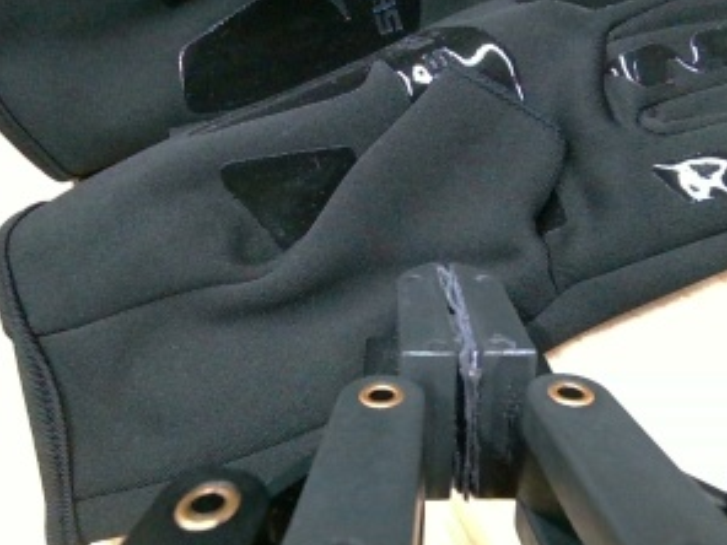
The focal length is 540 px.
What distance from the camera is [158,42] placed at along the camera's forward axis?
6.00 inches

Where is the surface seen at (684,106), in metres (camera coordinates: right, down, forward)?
(0.076, -0.039, 0.121)

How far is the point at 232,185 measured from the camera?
120 mm

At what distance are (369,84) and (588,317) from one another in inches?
2.68

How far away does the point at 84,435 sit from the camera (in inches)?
4.33

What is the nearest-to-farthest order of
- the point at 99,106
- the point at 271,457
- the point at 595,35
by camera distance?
the point at 271,457, the point at 595,35, the point at 99,106

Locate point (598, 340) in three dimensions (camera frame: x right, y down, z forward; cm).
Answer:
(4.8, 1.4, 10.7)

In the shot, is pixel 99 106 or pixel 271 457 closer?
pixel 271 457

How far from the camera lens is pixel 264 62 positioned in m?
0.153

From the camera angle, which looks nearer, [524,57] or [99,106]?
[524,57]

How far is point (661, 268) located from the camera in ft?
0.340

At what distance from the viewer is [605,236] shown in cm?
10.8

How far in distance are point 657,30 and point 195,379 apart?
13.9 cm

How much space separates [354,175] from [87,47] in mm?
93

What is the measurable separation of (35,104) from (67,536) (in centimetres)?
11.2

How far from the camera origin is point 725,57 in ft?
0.408

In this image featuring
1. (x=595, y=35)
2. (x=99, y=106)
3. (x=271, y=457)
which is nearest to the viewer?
(x=271, y=457)

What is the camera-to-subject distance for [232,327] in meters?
0.115

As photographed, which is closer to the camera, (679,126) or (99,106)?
(679,126)

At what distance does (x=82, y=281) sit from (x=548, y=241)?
0.099 metres

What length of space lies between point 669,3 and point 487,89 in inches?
2.47

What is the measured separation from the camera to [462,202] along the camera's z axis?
118mm

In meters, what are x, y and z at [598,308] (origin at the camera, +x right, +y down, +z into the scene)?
(0.048, 0.007, 0.105)
